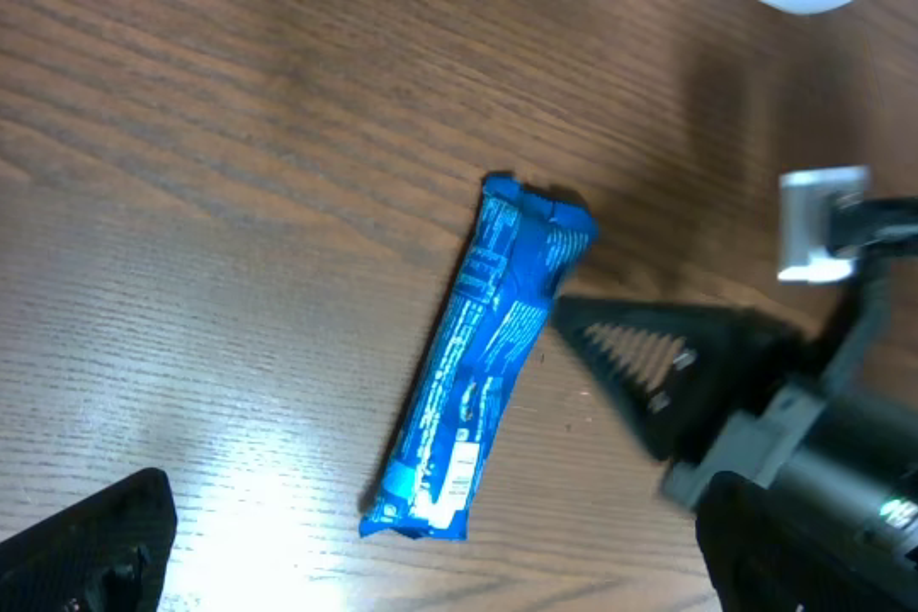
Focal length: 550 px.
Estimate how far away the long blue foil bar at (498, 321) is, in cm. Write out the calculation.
Physical size ≈ 19.5 cm
Edges: (421, 536), (544, 198)
Size in the image = √((544 − 421)² + (536 − 198)²) = 360 px
Distance from the camera = focal length × physical size ÷ size in the image = 550 × 19.5 ÷ 360 = 29.8 cm
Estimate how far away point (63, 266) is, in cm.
23.9
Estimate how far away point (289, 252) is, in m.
0.263
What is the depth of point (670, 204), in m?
0.315
